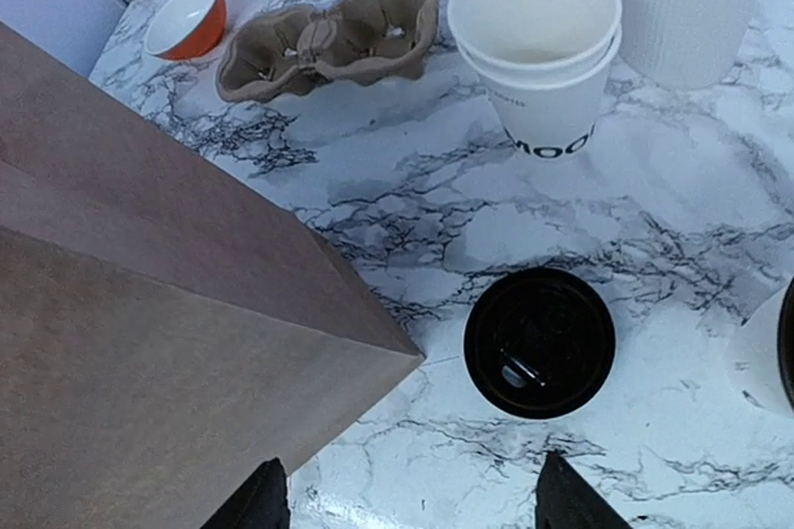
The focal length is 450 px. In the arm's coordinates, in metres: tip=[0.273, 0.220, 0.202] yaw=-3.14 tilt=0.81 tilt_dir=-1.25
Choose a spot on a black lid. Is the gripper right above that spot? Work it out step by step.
Black lid: pixel (541, 332)
Spot straight below the gripper: (506, 424)
Error right in the image: about 0.026 m
Error up in the image: about 0.056 m
Image right, in the arm's axes = (cos(yaw), sin(yaw)) = (cos(-3.14), sin(-3.14)) = (-1.000, -0.002)
Image up, in the arm's axes = (-sin(yaw), cos(yaw)) = (0.002, -1.000)
Move = error right * image right + error up * image up = 0.026 * (-1.000, -0.002) + 0.056 * (0.002, -1.000) = (-0.026, -0.056) m
Goal = tip + move = (0.273, 0.220) + (-0.026, -0.056) = (0.247, 0.164) m
Length of the move = sqrt((-0.026)^2 + (-0.056)^2) = 0.062 m
Lined up (within 0.02 m)? 0.062 >= 0.02, so no
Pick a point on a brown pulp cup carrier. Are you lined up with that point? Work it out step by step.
Brown pulp cup carrier: pixel (375, 37)
Spot straight below the gripper: (506, 424)
Error right in the image: about -0.085 m
Error up in the image: about 0.322 m
Image right, in the arm's axes = (cos(yaw), sin(yaw)) = (cos(-3.14), sin(-3.14)) = (-1.000, -0.002)
Image up, in the arm's axes = (-sin(yaw), cos(yaw)) = (0.002, -1.000)
Move = error right * image right + error up * image up = -0.085 * (-1.000, -0.002) + 0.322 * (0.002, -1.000) = (0.086, -0.322) m
Goal = tip + move = (0.273, 0.220) + (0.086, -0.322) = (0.359, -0.102) m
Length of the move = sqrt(0.086^2 + (-0.322)^2) = 0.333 m
Lined up (within 0.02 m)? 0.333 >= 0.02, so no
